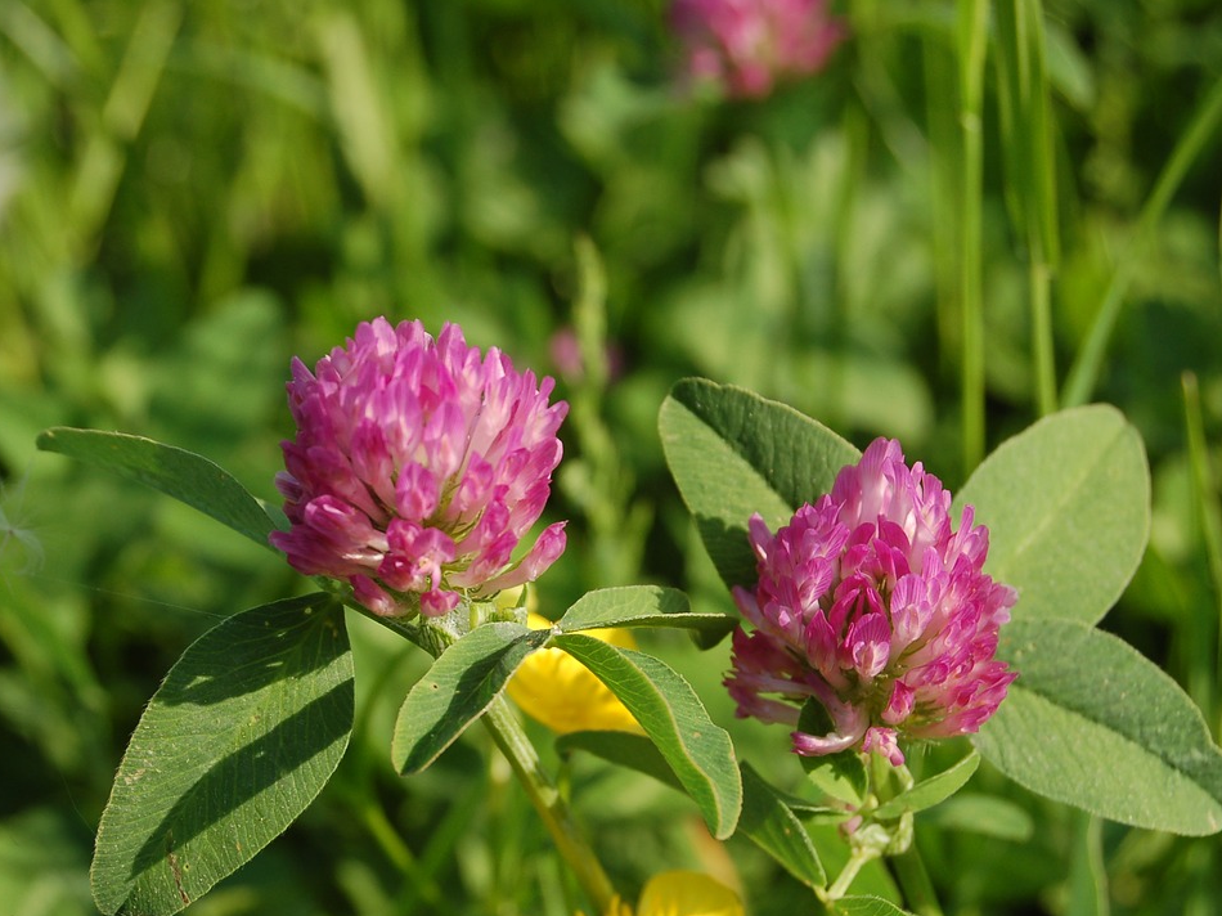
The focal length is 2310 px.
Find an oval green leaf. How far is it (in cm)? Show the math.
Pixel: (224, 755)
Endpoints: (112, 914), (333, 601)
Apparent size = sqrt((333 - 112)**2 + (914 - 601)**2) = 383 px
True size ~ 3.0 cm
Depth = focal length * true size / apparent size = 2310 * 3.0 / 383 = 18.1 cm
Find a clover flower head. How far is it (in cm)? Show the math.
Pixel: (874, 613)
Endpoints: (838, 751), (899, 444)
Apparent size = sqrt((899 - 838)**2 + (751 - 444)**2) = 313 px
True size ~ 2.4 cm
Depth = focal length * true size / apparent size = 2310 * 2.4 / 313 = 17.7 cm
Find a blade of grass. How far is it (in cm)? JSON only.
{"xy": [1150, 224], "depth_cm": 24.6}
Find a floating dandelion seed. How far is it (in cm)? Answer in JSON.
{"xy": [9, 534], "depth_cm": 22.4}
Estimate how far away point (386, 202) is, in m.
0.342
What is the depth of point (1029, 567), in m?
0.201
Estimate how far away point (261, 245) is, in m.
0.360
